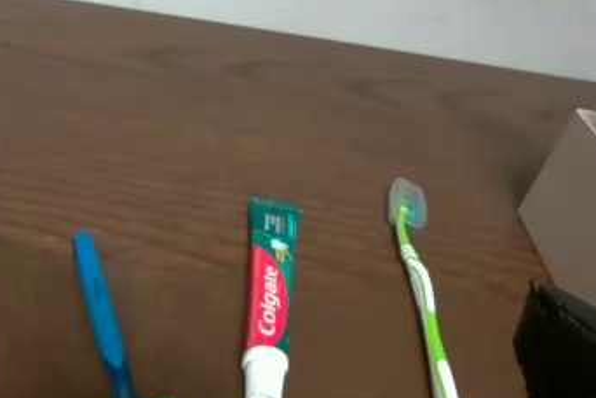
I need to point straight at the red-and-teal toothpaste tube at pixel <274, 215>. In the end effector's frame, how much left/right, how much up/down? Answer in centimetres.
2.3 cm to the right, 13.7 cm down.
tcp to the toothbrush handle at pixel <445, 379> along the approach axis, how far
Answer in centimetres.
About 12.0 cm.
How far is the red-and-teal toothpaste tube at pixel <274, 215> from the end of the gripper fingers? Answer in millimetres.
About 259 mm.
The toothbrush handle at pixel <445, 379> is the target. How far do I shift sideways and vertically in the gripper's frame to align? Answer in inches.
4.0 in to the right, 6.4 in down.
